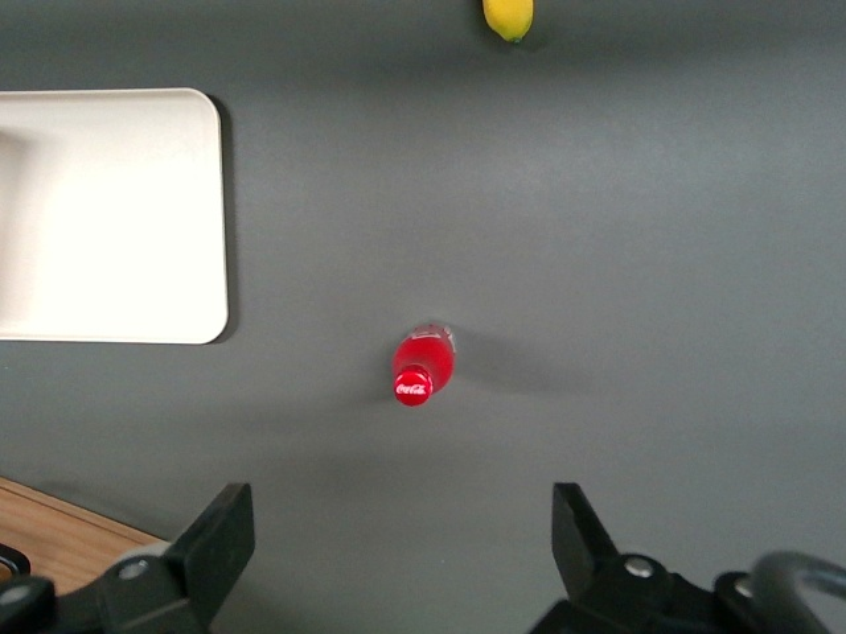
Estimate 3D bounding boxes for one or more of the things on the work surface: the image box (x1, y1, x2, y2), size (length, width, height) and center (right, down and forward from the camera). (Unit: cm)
- red Coca-Cola bottle: [393, 324, 456, 407], [4.7, 4.1, 18.2], [0.4, 3.3, 44.8] cm

